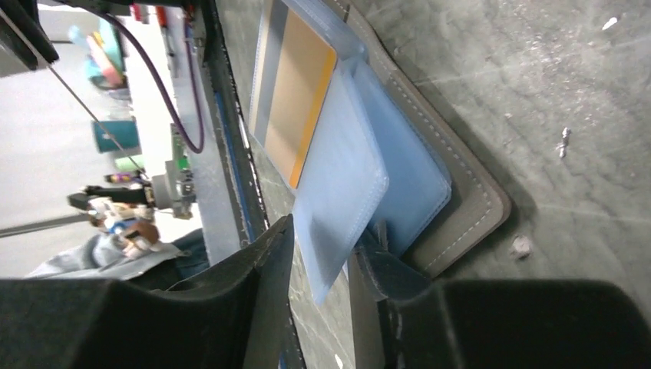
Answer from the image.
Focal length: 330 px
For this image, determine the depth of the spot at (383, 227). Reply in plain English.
From where the picture was taken, the spot at (383, 227) is about 12.0 cm away.
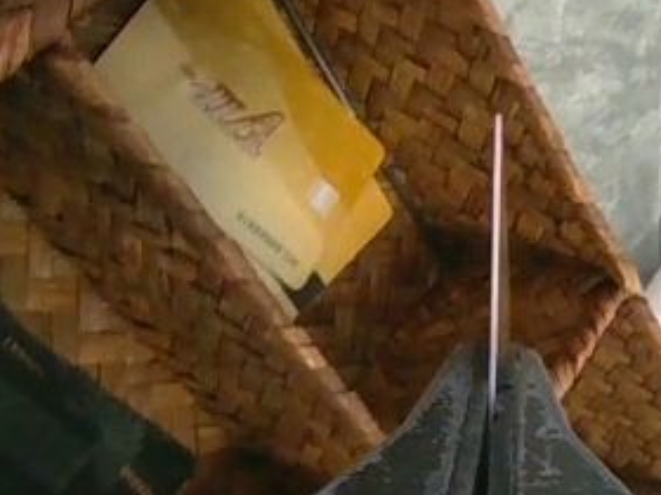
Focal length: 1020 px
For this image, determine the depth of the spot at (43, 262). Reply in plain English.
From where the picture was taken, the spot at (43, 262) is about 26.6 cm away.
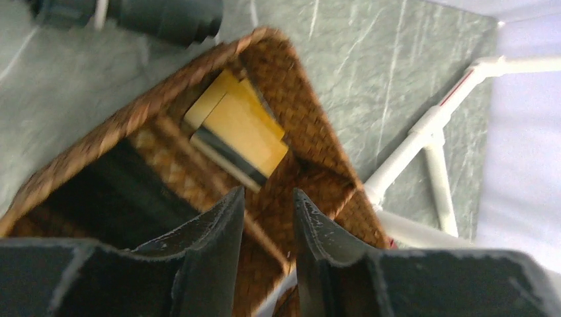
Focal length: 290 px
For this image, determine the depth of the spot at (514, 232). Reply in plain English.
From where the picture was taken, the spot at (514, 232) is about 64.3 cm away.
